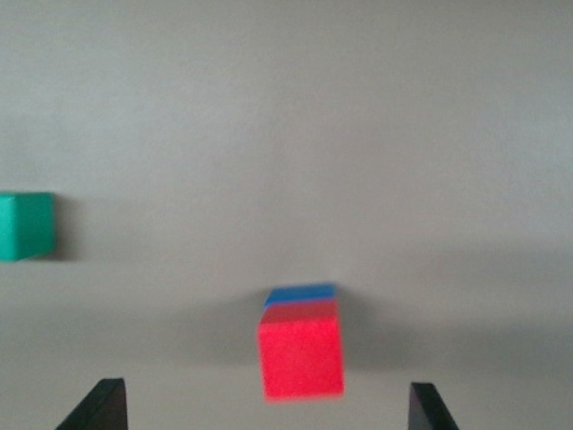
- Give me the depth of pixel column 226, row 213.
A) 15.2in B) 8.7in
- A
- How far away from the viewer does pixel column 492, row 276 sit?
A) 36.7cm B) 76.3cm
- A
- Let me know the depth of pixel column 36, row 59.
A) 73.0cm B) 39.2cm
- B
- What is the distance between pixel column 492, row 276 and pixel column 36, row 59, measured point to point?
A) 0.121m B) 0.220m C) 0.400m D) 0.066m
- C
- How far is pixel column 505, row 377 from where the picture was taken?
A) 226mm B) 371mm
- B
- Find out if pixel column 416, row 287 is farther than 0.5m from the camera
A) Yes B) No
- B
